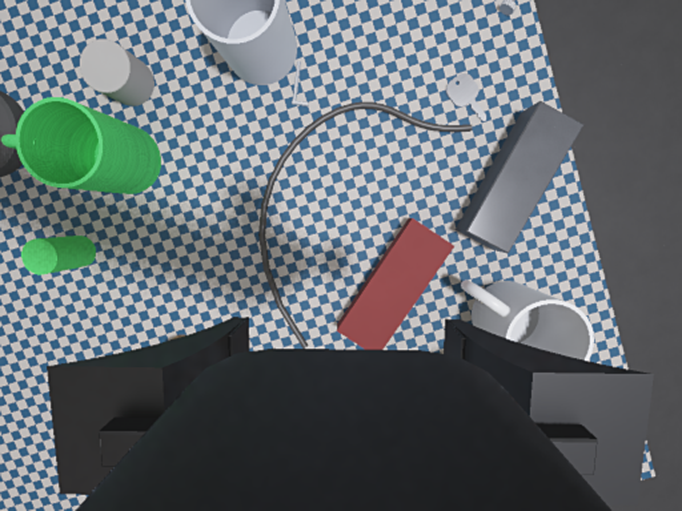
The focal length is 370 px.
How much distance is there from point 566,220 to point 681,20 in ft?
3.533

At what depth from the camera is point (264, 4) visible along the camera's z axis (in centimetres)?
34.1

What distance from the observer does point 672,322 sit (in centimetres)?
106.1

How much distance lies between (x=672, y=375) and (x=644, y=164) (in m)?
0.626

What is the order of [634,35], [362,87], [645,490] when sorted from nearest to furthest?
[362,87] → [634,35] → [645,490]

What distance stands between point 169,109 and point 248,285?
0.194 metres

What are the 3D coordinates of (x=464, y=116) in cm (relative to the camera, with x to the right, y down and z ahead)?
(12.2, -13.8, 36.2)

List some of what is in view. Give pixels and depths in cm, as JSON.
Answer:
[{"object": "hex key", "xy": [296, 87], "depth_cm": 36.0}, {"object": "mug", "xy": [536, 324], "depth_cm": 38.0}, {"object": "block", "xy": [394, 286], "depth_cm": 35.8}]

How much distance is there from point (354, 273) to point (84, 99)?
32.5 centimetres

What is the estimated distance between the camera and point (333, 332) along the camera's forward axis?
390 mm

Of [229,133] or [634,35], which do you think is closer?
[229,133]

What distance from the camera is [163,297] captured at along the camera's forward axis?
0.390 metres

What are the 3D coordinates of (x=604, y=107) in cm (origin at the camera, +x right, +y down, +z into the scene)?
(71.8, -40.6, 100.0)

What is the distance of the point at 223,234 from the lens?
1.250 feet

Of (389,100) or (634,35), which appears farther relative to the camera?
(634,35)

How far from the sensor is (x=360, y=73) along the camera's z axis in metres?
0.360

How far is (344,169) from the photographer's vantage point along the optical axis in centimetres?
37.1

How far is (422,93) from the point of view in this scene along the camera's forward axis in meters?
0.361
